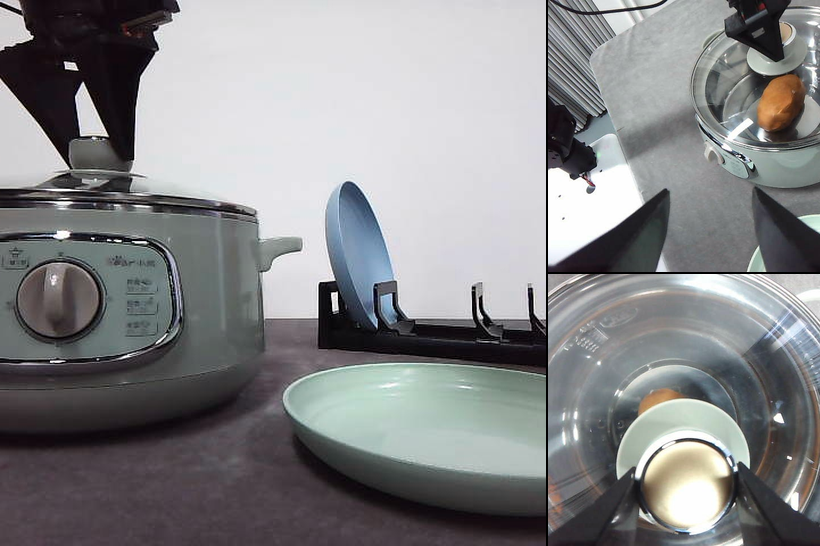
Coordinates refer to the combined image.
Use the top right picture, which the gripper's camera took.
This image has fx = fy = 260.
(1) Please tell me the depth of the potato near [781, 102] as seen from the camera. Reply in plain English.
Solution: The estimated depth of the potato near [781, 102] from the camera is 35.3 cm.
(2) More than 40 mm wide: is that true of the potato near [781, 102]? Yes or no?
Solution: yes
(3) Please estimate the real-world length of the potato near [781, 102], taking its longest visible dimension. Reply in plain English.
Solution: The longest visible dimension of the potato near [781, 102] is 9.0 cm.
